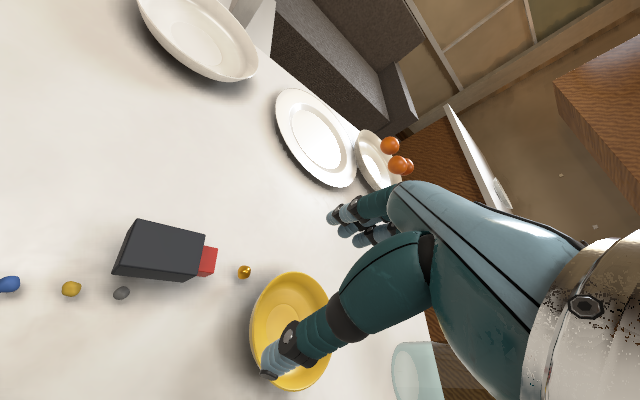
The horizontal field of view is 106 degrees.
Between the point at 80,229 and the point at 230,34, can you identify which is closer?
the point at 80,229

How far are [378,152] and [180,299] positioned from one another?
31.51 inches

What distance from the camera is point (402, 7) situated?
199.7 centimetres

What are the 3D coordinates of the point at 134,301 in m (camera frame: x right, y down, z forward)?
(-0.210, 0.115, 0.274)

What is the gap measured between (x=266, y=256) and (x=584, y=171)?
136.53 inches

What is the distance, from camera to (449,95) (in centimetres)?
334.7

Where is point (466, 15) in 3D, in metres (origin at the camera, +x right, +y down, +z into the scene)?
(1.524, -1.920, 2.520)

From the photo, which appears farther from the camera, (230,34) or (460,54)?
(460,54)

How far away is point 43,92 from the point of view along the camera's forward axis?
0.29 meters

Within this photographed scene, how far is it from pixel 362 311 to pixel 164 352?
30.4 centimetres

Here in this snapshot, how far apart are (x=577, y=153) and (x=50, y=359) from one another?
12.490ft

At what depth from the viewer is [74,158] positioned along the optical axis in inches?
11.27

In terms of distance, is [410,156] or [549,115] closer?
[410,156]

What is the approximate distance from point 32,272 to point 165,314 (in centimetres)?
12.6

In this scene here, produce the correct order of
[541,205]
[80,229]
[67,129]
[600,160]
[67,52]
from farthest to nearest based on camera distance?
[541,205]
[600,160]
[67,52]
[67,129]
[80,229]

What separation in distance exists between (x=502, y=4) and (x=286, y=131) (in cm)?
316.2

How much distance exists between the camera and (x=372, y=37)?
2.19 m

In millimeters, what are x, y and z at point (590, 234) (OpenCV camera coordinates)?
(2551, 325, 2285)

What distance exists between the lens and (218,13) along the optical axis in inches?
21.12

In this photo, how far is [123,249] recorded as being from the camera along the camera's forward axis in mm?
237

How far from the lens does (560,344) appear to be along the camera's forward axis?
3.7 cm

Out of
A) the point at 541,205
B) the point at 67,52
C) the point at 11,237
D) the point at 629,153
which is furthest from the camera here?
the point at 541,205

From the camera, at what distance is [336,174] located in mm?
659
